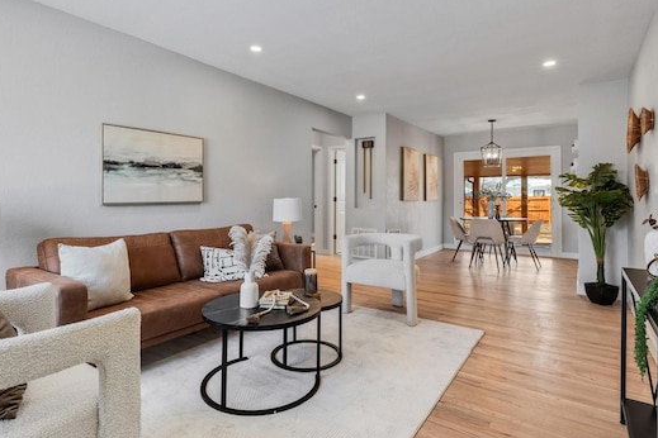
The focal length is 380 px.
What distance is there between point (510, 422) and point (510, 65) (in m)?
3.30

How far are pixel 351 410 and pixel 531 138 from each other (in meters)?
7.01

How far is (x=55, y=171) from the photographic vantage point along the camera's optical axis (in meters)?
2.77

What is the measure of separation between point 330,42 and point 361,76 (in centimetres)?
100

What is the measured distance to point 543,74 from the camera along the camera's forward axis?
4077 millimetres

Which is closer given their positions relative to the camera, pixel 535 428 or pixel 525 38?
pixel 535 428

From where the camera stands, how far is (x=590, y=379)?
241 cm

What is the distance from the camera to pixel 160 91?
11.3ft

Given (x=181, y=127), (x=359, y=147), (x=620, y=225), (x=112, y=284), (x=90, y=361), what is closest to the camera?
(x=90, y=361)

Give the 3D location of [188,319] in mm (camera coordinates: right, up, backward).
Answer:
(-976, -693, -2641)

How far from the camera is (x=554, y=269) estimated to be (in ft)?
19.8

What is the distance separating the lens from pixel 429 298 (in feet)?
14.0

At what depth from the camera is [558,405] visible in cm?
212

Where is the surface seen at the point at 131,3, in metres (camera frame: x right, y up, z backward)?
(-1.41, 1.54, -2.61)

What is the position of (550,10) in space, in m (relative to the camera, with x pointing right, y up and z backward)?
(1.61, 1.52, -2.68)

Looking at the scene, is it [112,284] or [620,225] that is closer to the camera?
[112,284]

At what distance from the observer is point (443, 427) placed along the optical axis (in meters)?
1.93

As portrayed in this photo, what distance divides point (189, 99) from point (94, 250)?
181cm

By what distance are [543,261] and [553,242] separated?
2.43 feet

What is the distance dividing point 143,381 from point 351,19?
2883 millimetres

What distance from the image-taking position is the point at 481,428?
6.29ft

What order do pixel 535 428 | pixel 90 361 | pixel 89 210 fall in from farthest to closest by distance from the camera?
pixel 89 210
pixel 535 428
pixel 90 361
